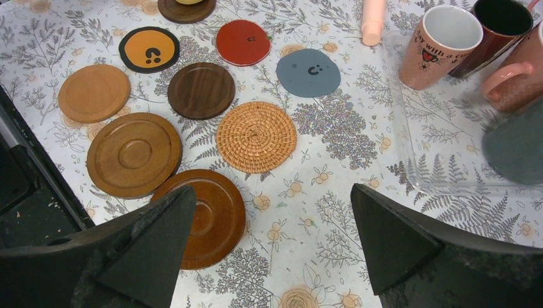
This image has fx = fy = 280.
The reddish-brown coaster at (218, 227): nearer than 10 cm to the end effector's fingertips? (yes/no) No
Is the dark mug at (504, 16) left or right of the gripper, and by how much? Right: 28.1 cm
Checking alignment with the woven coaster at (255, 131): does the arm go left or right? Left
Which way to the small pink cup at (511, 86) from the tool tip, left or right? Right
